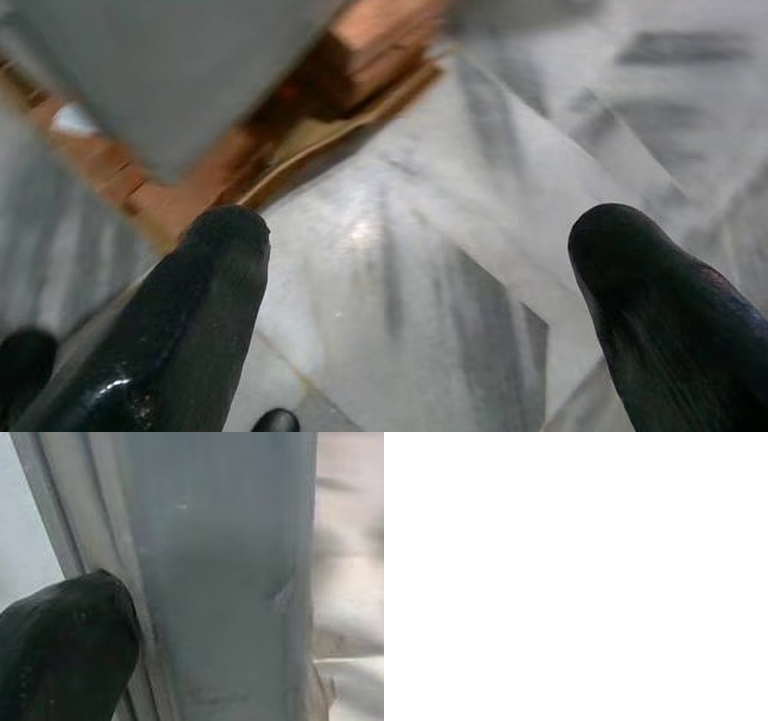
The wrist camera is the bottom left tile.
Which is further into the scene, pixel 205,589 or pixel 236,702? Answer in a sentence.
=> Pixel 236,702, it's more distant.
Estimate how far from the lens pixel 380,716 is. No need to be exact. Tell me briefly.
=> Approximately 93 cm.
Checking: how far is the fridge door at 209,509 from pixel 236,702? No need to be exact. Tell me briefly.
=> Approximately 5 cm.
